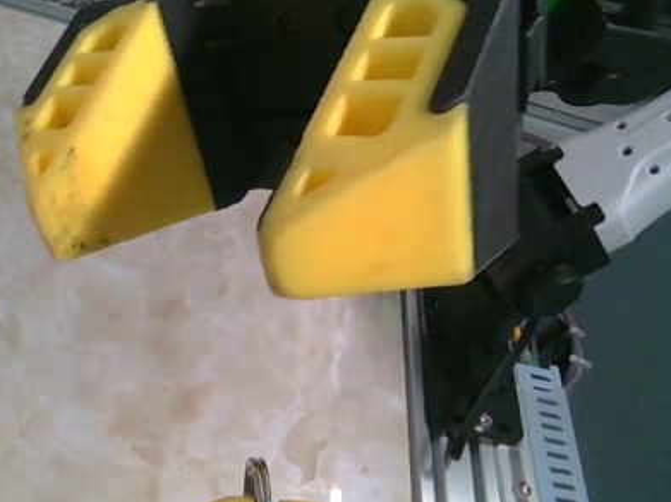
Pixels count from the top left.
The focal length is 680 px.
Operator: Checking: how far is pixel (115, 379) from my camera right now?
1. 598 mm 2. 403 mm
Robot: 2
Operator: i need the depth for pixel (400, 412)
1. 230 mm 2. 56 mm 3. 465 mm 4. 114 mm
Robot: 3
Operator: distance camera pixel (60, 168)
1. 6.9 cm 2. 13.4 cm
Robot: 2
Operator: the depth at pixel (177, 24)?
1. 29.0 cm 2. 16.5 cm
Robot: 2
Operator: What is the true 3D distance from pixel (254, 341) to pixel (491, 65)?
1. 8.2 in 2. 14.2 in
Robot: 2
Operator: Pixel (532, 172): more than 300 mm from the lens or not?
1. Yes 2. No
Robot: 1
